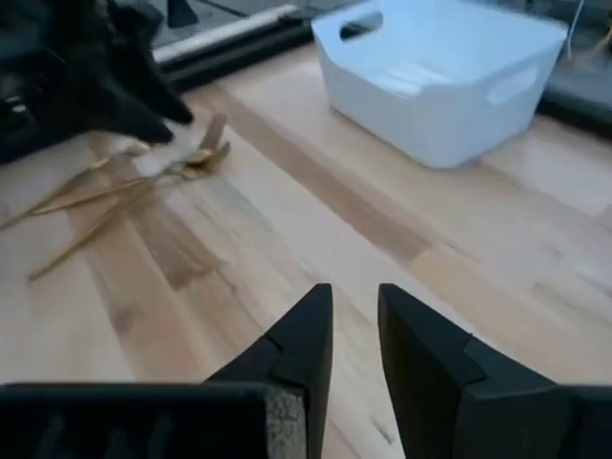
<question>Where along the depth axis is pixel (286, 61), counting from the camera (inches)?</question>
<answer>21.8</answer>
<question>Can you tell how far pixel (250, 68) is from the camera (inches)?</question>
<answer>21.7</answer>
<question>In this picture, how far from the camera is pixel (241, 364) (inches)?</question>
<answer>2.6</answer>
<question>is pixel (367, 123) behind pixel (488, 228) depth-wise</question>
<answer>Yes</answer>
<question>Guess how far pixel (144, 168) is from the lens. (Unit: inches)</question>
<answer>16.1</answer>
